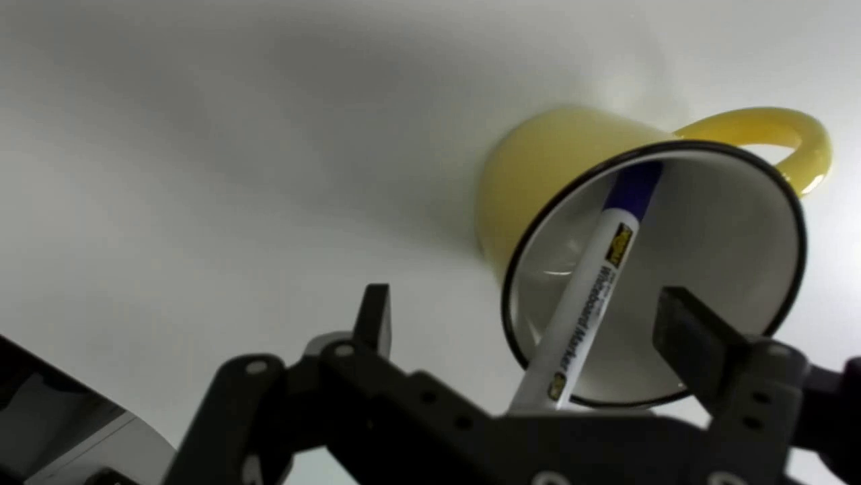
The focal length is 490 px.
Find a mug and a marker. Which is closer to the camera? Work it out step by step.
Mug: pixel (722, 240), depth: about 18.1 cm
Marker: pixel (554, 369), depth: about 14.1 cm
Comparison: 14.1 < 18.1
Answer: marker
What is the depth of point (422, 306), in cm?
25.4
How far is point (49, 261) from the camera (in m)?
0.223
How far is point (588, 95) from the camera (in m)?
0.214
